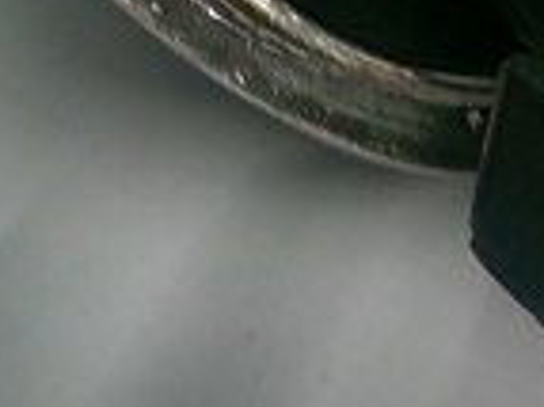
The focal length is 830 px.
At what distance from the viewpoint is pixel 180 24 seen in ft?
0.340

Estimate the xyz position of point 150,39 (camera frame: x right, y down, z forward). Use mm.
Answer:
(-23, -32, 157)

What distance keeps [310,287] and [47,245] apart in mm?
44

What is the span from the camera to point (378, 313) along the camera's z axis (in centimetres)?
14.4

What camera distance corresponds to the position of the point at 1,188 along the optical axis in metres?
0.132

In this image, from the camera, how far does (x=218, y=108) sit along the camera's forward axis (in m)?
0.153

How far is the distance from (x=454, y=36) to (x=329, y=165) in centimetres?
3.7

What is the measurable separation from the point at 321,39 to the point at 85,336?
5.7 centimetres

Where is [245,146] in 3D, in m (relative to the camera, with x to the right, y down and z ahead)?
(-0.005, -0.010, 0.151)

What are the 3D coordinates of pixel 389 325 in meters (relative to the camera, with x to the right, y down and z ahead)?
(0.018, 0.020, 0.143)

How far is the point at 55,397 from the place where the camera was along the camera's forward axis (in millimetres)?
121

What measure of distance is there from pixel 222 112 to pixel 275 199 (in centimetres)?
2.0

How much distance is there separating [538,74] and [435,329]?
0.200ft

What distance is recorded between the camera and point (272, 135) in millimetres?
154

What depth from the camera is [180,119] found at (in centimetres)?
15.0

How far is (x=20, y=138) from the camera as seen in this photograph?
0.452 feet

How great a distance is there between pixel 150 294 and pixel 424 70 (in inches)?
2.11

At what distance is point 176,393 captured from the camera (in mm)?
127
